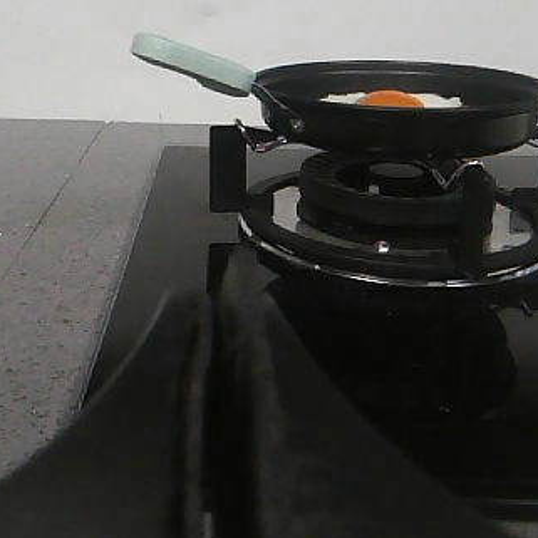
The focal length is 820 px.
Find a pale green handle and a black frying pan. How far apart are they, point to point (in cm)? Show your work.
Pale green handle: at (190, 62), depth ≈ 38.9 cm
Black frying pan: at (408, 111), depth ≈ 38.2 cm
Gap across the image ≈ 10.4 cm
Depth gap = 38.9 - 38.2 = 0.7 cm
Straight-line distance = √(gap across the image² + depth gap²) = √(10.4² + 0.7²) = 10.4 cm
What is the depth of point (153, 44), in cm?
38.5
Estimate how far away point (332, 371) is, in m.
0.33
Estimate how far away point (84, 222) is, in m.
0.50
